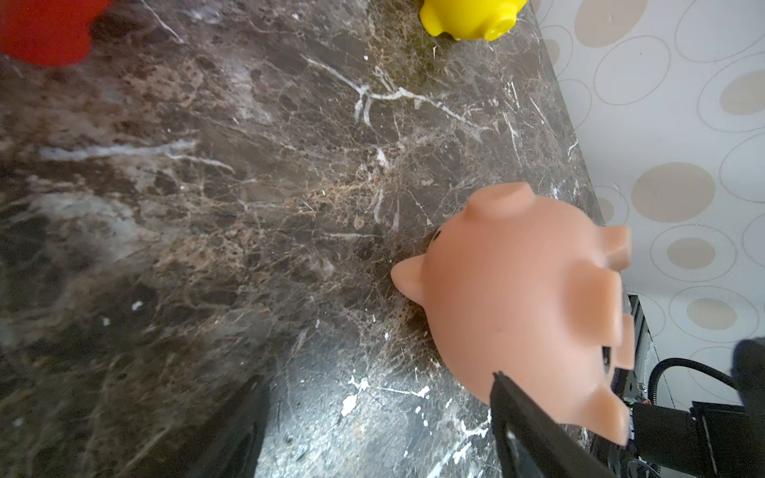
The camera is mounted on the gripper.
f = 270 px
To come at the peach-pink piggy bank located at column 514, row 281 from its side facing the gripper, should you approach it from its left or right, in the camera's view?
A) right
B) left
B
If your eyes travel down the frame, which of the yellow piggy bank located at column 468, row 18 or the peach-pink piggy bank located at column 514, row 281 is the final one they meet?
A) the peach-pink piggy bank
B) the yellow piggy bank
A
Comparing closeness to the camera, which of these claims is accurate: the peach-pink piggy bank located at column 514, row 281 is nearer or the yellow piggy bank located at column 468, row 18 is nearer?
A) the yellow piggy bank is nearer
B) the peach-pink piggy bank is nearer
B
If I slice the image with a vertical cut through the gripper, which piece, right or left, would not contain the peach-pink piggy bank located at column 514, row 281?
A) right
B) left
B
If y grows downward from the top of the photo, does the peach-pink piggy bank located at column 514, row 281 have a bigger y than the yellow piggy bank located at column 468, row 18?
A) yes
B) no
A
With two side-by-side cameras at this spot, which would have the smaller pixel offset between views: the peach-pink piggy bank located at column 514, row 281 or the yellow piggy bank located at column 468, row 18?
A) the yellow piggy bank
B) the peach-pink piggy bank
A
